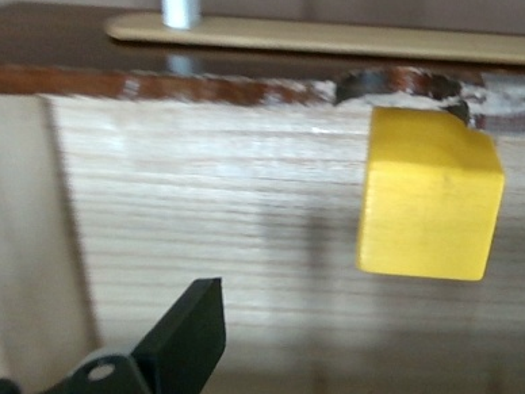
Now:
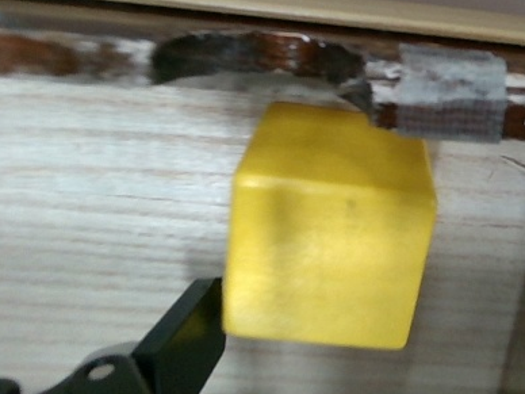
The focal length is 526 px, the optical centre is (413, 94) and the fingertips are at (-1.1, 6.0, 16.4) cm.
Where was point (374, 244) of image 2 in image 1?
[461, 206]
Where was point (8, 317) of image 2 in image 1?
[181, 268]
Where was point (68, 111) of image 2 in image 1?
[228, 118]
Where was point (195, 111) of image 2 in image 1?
[317, 115]
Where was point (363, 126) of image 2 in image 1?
[445, 123]
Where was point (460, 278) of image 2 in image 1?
[514, 235]
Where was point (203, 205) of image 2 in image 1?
[322, 183]
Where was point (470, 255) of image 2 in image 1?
[522, 217]
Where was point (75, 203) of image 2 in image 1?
[230, 184]
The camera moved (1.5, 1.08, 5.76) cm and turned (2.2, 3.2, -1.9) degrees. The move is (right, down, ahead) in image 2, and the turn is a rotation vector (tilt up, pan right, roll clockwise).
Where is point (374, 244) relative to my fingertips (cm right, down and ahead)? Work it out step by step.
Match in image 1: (461, 206)
Lens distortion: small
Corrected for the turn = (461, 206) rotated by (-2.2, -3.2, 1.9) degrees = (428, 228)
Shift in x = 428 - 374 = 54 px
Pixels from centre = 428 - 413 = 15 px
Depth = (focal length · move right - pixels from centre · move ahead) / shift = (526 · 1.5 - 15 · 5.76) / 54 = (789 - 86.4) / 54 = 702.6 / 54 = 13.0 cm
Right of the camera = (x - centre x) · depth / focal length = (374 - 413) · 13.0 / 526 = -1.0 cm
Down from the camera = (y - centre y) · depth / focal length = (244 - 94) · 13.0 / 526 = 3.7 cm
Offset = (right, down, depth) - fingertips = (-1.0, 3.7, 13.0) - (-1.1, 6.0, 16.4) = (0.1, -2.3, -3.4) cm
Would the fingertips close on that exact spot? no
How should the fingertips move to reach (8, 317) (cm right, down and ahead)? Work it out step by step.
Match in image 1: (181, 268)
Lens distortion: small
Corrected for the turn = (181, 268) rotated by (-2.2, -3.2, 1.9) degrees = (135, 287)
Shift in x = 135 - 8 = 127 px
Pixels from centre = 135 - 413 = -278 px
Depth = (focal length · move right - pixels from centre · move ahead) / shift = (526 · 1.5 - (-278) · 5.76) / 127 = (789 - (-1601.28)) / 127 = 2390.28 / 127 = 18.8 cm
Right of the camera ≈ -14.6 cm
Down from the camera ≈ 8.1 cm
Offset = (right, down, depth) - fingertips = (-14.6, 8.1, 18.8) - (-1.1, 6.0, 16.4) = (-13.5, 2.1, 2.4) cm
Would the fingertips close on that exact spot? no
